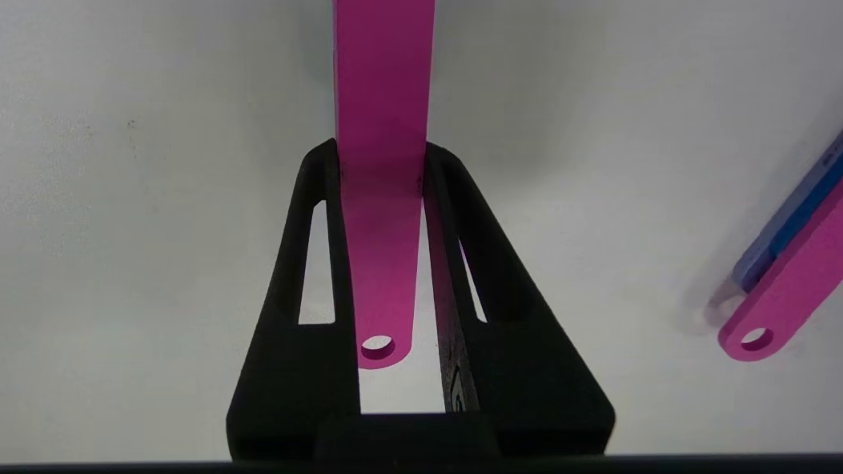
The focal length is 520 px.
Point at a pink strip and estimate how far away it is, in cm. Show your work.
Location: (382, 58)
Edge pixels: (337, 133), (426, 133)
Size in the image = 426 − 337 = 89 px
True size ≈ 1.9 cm
Distance from the camera = focal length × true size / size in the image = 520 × 1.9 / 89 = 11.1 cm
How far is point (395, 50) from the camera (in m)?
0.102
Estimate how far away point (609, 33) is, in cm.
12.8
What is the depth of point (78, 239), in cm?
15.3
